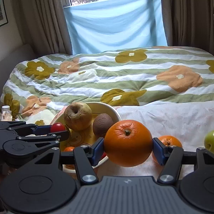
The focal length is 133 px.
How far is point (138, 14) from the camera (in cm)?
116.7
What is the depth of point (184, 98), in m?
0.63
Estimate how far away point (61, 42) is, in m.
1.29
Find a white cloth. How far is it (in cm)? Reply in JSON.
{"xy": [196, 117], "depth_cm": 30.4}
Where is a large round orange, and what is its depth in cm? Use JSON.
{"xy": [128, 143], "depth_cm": 12.0}
